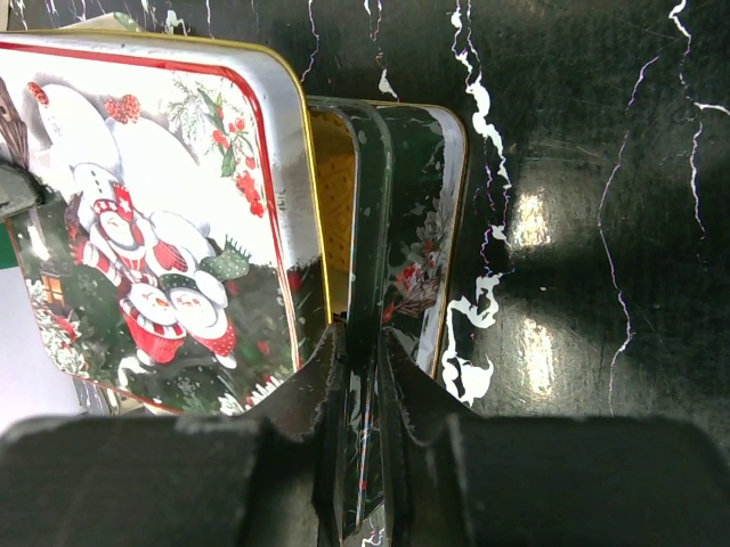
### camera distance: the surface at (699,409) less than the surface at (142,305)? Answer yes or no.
Yes

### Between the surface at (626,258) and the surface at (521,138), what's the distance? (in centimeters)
4.8

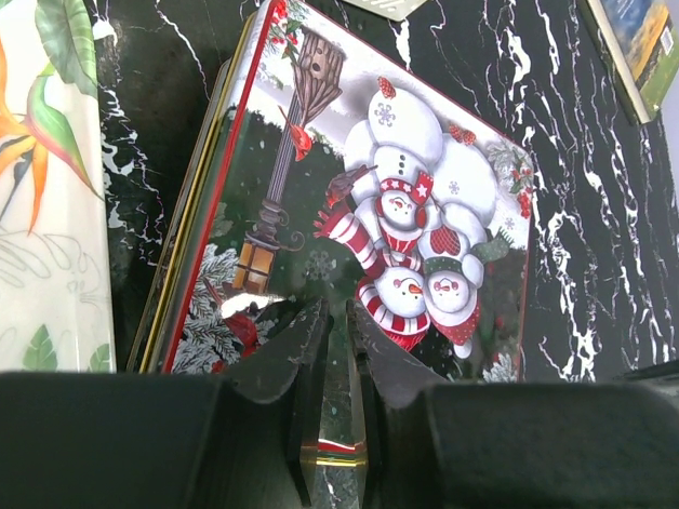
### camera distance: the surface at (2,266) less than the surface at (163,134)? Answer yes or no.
Yes

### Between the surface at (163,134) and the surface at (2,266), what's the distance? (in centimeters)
8.2

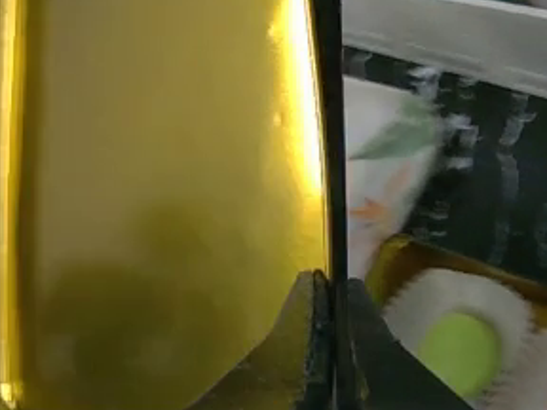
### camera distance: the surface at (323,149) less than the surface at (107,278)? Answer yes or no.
Yes

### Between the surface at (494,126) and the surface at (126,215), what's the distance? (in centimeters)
28.0

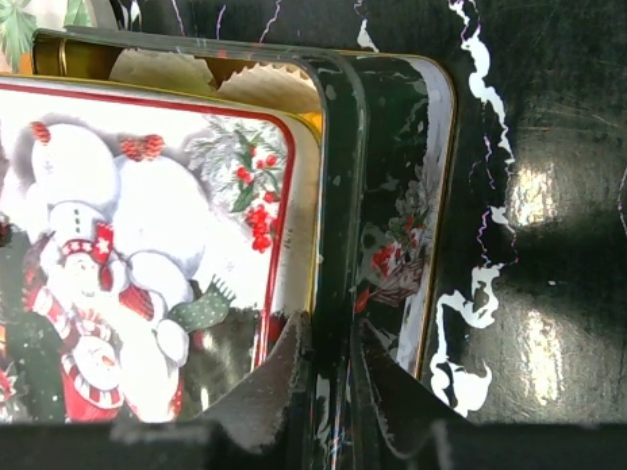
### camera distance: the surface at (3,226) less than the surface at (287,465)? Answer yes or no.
No

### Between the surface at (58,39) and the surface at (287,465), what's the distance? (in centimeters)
20.4

